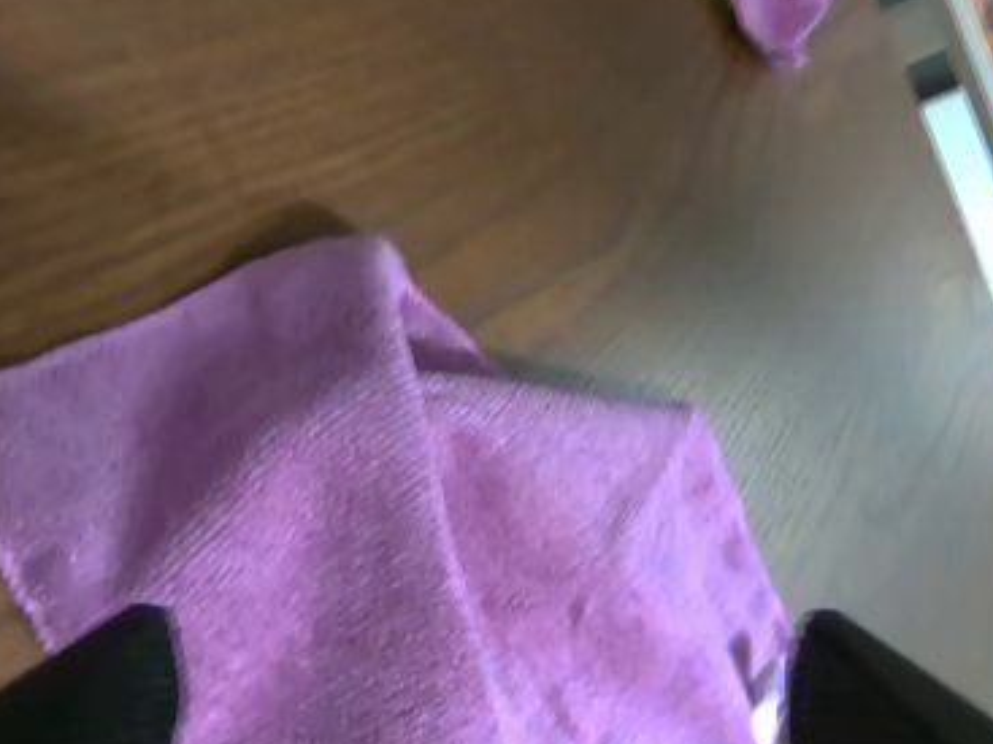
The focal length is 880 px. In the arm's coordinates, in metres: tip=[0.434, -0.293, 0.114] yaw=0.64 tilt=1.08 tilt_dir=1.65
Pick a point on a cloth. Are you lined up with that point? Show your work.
Cloth: at (434, 545)
Where the gripper would land if lowered vertically: (46, 665)
Error right in the image ~ 0.055 m
Error up in the image ~ 0.025 m
Image right, in the arm's axes = (cos(yaw), sin(yaw)) = (cos(0.64), sin(0.64)) = (0.802, 0.597)
Image up, in the arm's axes = (-sin(yaw), cos(yaw)) = (-0.597, 0.802)
Move = error right * image right + error up * image up = 0.055 * (0.802, 0.597) + 0.025 * (-0.597, 0.802) = (0.029, 0.053) m
Target = tip + move = (0.434, -0.293) + (0.029, 0.053) = (0.463, -0.240) m
Distance to move = sqrt(0.029**2 + 0.053**2) = 0.060 m
Lined up (within 0.02 m)? 0.060 >= 0.02, so no
